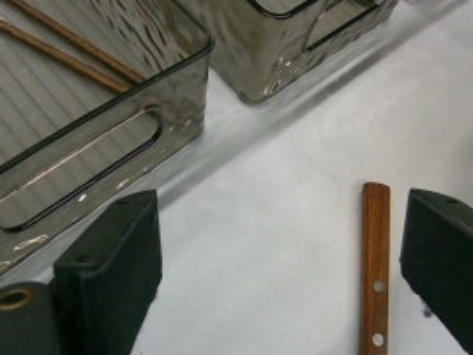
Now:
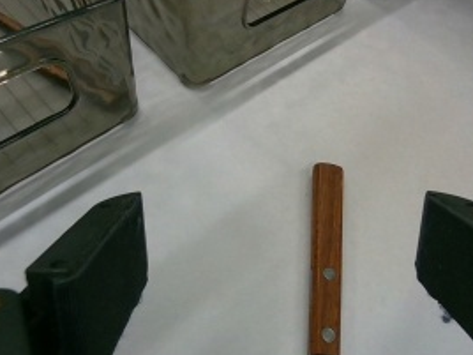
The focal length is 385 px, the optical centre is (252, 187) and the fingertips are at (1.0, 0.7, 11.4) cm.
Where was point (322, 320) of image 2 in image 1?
[372, 327]
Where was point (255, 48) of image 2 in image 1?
[309, 66]
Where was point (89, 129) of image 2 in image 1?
[165, 153]
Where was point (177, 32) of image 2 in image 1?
[243, 60]
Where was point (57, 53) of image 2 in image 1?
[152, 102]
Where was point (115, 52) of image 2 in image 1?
[194, 90]
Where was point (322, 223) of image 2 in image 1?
[372, 239]
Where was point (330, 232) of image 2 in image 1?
[379, 248]
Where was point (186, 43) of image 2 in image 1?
[251, 70]
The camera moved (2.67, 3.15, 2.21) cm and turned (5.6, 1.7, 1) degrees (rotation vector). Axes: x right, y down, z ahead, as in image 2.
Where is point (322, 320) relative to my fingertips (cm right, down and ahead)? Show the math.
Match in image 1: (372, 327)
Lens distortion: small
Without the rotation = (372, 327) rotated by (-5.6, -1.7, -1) degrees = (367, 368)
Shift in y = 368 - 320 = 48 px
Pixels from centre = 368 - 187 = 181 px
Depth = (focal length × move down - pixels from centre × move ahead) / shift = (385 × 3.15 - 181 × 2.21) / 48 = (1212.75 - 400.01) / 48 = 812.74 / 48 = 16.9 cm
Right of the camera = (x - centre x) × depth / focal length = (322 - 252) × 16.9 / 385 = 3.1 cm
Down from the camera = (y - centre y) × depth / focal length = (320 - 187) × 16.9 / 385 = 5.8 cm
From the fingertips = (right, down, depth) - fingertips = (3.1, 5.8, 16.9) - (1.0, 0.7, 11.4) = (2.1, 5.1, 5.5) cm
Between the fingers? no
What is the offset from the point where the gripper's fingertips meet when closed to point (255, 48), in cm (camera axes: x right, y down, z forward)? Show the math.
Match in image 1: (309, 66)
Lens distortion: small
Without the rotation = (309, 66) rotated by (-5.6, -1.7, -1) degrees = (294, 106)
Shift in y = 106 - 48 = 58 px
Pixels from centre = 106 - 187 = -81 px
Depth = (focal length × move down - pixels from centre × move ahead) / shift = (385 × 3.15 - (-81) × 2.21) / 58 = (1212.75 - (-179.01)) / 58 = 1391.76 / 58 = 24.0 cm
Right of the camera = (x - centre x) × depth / focal length = (255 - 252) × 24.0 / 385 = 0.2 cm
Down from the camera = (y - centre y) × depth / focal length = (48 - 187) × 24.0 / 385 = -8.7 cm
From the fingertips = (right, down, depth) - fingertips = (0.2, -8.7, 24.0) - (1.0, 0.7, 11.4) = (-0.8, -9.4, 12.6) cm
Between the fingers? no
